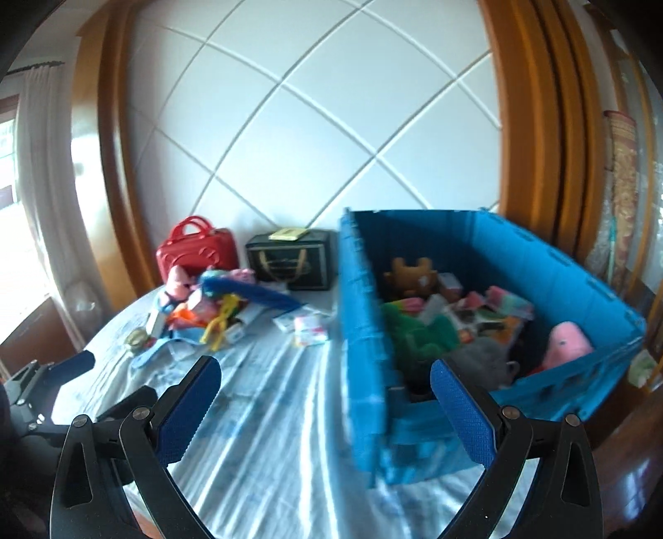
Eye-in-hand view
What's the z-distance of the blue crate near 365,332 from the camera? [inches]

8.9 inches

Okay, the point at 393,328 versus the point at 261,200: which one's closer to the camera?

the point at 393,328

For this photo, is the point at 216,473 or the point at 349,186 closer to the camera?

the point at 216,473

